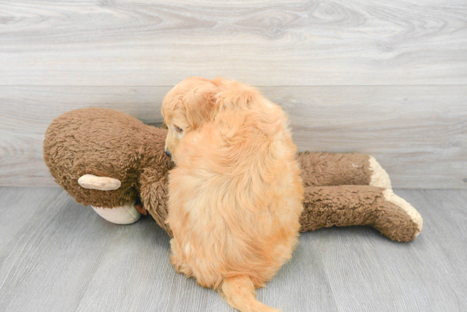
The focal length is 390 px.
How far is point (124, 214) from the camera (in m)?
0.572
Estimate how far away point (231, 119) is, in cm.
44.5
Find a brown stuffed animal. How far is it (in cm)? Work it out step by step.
Position in the image: (144, 165)
Edges: (44, 151), (418, 214)
Span in the image = √((418 − 44)² + (214 − 151)²) = 379 px
Actual span ≈ 52.0 cm
Depth = focal length × actual span ÷ span in the image = 390 × 52.0 ÷ 379 = 53.5 cm
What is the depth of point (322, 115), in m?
0.615
